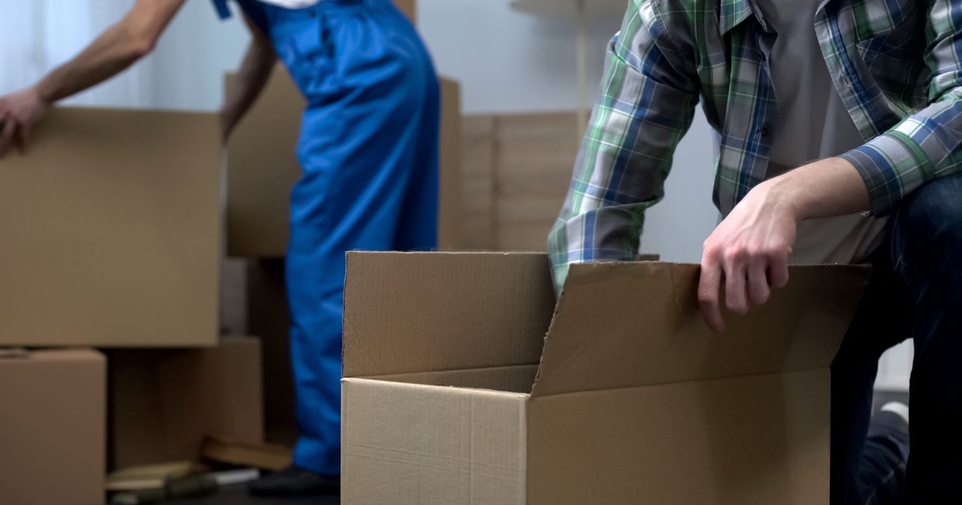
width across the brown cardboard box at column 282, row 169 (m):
0.46
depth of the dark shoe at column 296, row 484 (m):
3.02
